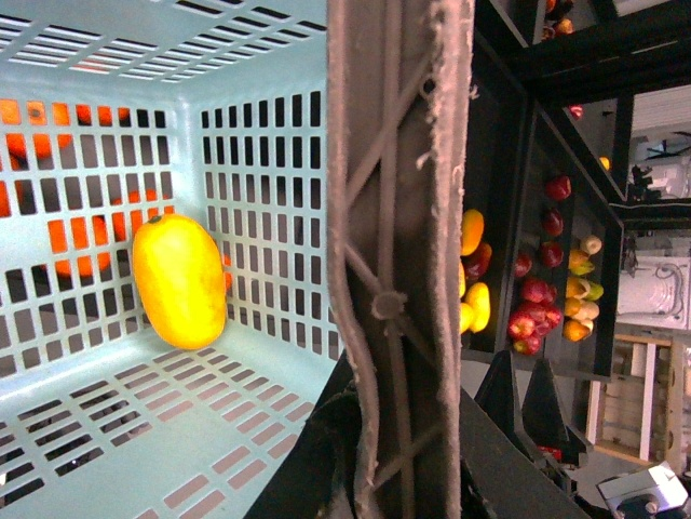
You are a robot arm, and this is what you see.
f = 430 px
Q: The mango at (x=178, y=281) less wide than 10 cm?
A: Yep.
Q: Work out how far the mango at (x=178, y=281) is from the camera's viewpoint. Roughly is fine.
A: About 30 cm.
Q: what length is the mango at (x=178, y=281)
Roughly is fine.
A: About 10 cm.
